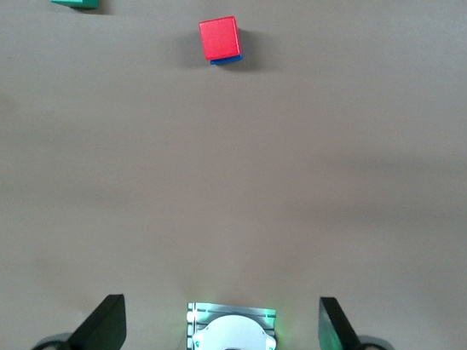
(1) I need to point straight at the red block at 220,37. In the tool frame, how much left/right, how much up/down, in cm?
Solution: left 2.4 centimeters, then up 23.1 centimeters
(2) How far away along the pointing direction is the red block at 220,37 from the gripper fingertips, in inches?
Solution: around 12.8 inches
